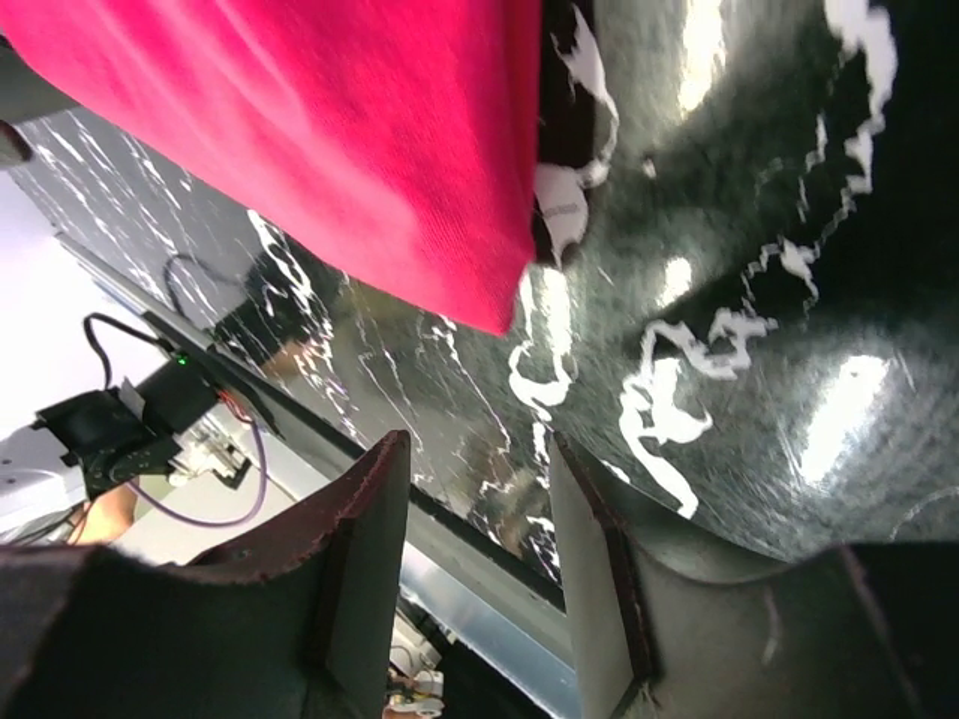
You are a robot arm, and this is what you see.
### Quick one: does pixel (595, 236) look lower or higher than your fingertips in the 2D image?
higher

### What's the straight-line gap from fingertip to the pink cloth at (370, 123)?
3.3 inches

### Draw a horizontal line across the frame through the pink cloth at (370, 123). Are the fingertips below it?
yes

